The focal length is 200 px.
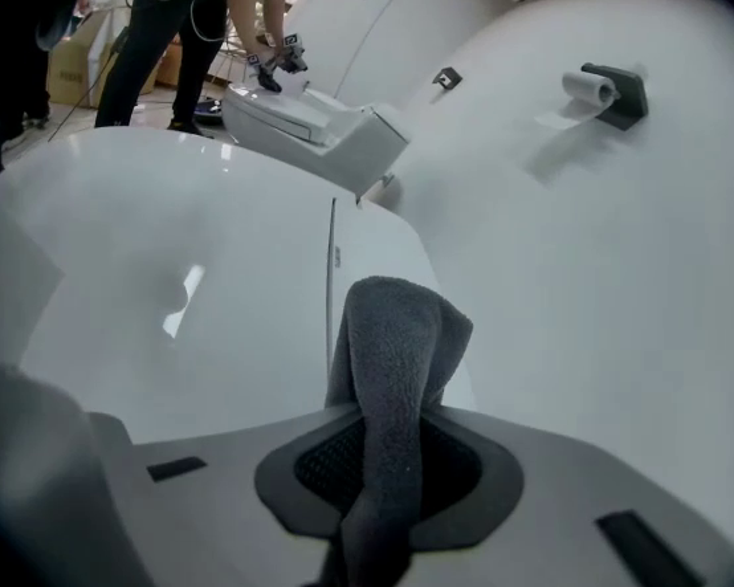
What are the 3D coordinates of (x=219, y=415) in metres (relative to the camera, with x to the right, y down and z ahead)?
(-0.092, 0.071, 0.097)

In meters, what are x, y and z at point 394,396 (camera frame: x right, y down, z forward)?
(0.012, 0.048, 0.085)

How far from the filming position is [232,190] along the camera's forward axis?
0.198 metres

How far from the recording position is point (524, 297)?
288 mm

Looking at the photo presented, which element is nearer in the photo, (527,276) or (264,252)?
(264,252)

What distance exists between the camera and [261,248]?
18.1cm

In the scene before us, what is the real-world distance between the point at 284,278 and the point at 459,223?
47.6 cm

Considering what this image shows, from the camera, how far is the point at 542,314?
0.826 feet

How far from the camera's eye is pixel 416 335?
0.098 m

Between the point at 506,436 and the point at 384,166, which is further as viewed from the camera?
the point at 384,166

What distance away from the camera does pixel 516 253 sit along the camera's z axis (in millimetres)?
325

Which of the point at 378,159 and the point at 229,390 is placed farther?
the point at 378,159

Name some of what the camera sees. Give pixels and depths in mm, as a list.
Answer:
- dark grey terry cloth (395,353): 95 mm

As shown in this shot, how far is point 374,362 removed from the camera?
94mm

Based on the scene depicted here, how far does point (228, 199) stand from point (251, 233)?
0.188 ft

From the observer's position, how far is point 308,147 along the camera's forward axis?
610mm

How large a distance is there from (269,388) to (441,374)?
0.368 feet

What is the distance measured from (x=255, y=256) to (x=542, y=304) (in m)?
0.399
